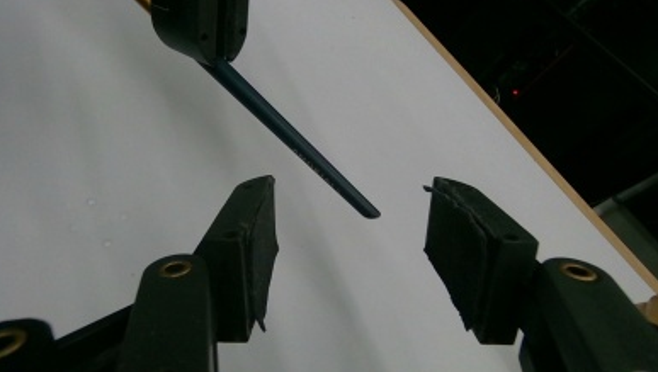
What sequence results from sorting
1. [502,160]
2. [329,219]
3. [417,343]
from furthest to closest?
[502,160]
[329,219]
[417,343]

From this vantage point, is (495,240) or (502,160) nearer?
(495,240)

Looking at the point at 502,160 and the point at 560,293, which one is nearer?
the point at 560,293

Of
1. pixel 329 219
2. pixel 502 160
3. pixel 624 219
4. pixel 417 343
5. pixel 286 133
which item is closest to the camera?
pixel 286 133

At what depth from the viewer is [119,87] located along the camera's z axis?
0.21 m

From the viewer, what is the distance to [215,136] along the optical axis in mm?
218

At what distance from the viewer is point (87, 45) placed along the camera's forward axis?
0.22 m

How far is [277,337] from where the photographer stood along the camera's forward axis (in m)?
0.16

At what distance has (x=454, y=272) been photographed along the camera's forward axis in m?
0.09

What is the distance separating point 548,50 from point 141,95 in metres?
2.07

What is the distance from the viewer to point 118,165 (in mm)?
176

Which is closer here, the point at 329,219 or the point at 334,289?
the point at 334,289

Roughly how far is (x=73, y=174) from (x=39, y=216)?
0.082 ft

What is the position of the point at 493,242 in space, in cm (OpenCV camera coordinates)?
(3.2, 1.1, 7.2)

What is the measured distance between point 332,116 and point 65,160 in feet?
0.59

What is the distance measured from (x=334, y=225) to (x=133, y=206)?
0.11 metres

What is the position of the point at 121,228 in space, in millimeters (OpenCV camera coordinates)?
(-91, 19, 158)

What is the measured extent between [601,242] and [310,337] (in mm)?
354

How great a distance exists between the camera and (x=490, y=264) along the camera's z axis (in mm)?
73

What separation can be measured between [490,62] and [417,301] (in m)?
1.56

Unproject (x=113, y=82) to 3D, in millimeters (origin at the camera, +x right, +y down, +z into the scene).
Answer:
(-123, -59, 208)

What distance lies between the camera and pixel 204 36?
0.12 metres

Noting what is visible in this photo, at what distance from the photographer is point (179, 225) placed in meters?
0.17
